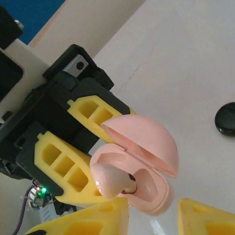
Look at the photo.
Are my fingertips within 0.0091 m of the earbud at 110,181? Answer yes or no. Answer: no
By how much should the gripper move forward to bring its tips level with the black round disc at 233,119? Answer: 190 mm
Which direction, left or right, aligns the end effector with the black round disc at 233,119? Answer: right
